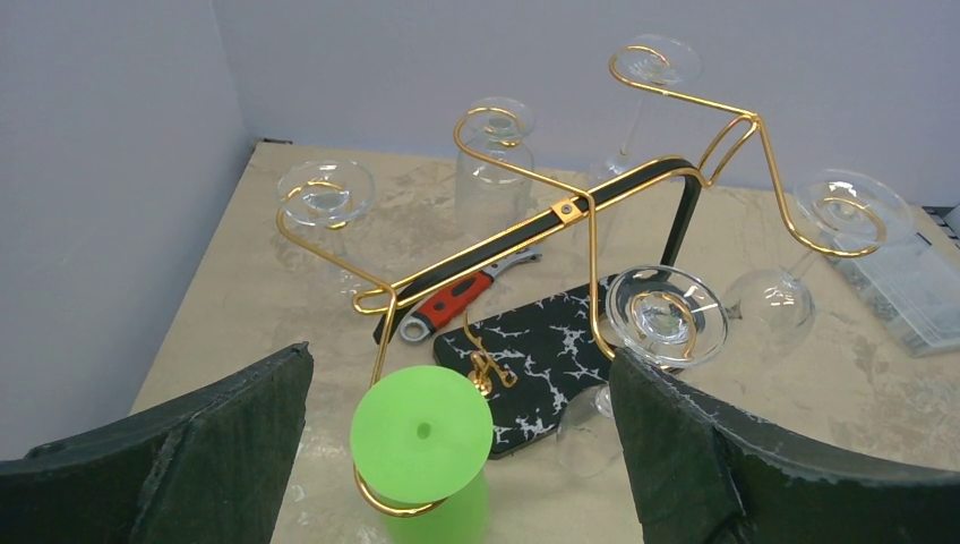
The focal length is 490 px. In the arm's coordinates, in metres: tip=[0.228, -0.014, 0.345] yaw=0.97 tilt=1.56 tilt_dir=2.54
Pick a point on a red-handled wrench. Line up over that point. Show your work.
Red-handled wrench: at (431, 322)
Going straight down, the gripper lands at: (441, 486)
Error right in the image ≈ -0.014 m
Error up in the image ≈ 0.235 m
Image right, in the arm's axes = (cos(yaw), sin(yaw)) = (cos(0.97), sin(0.97)) = (0.565, 0.825)
Image up, in the arm's axes = (-sin(yaw), cos(yaw)) = (-0.825, 0.565)
Move = error right × image right + error up × image up = -0.014 × (0.565, 0.825) + 0.235 × (-0.825, 0.565) = (-0.202, 0.121) m
New position = tip + move = (0.228, -0.014) + (-0.202, 0.121) = (0.026, 0.107) m
Distance to move = √((-0.202)² + 0.121²) = 0.235 m
Lined up already (within 0.02 m)? 0.235 ≥ 0.02, so no
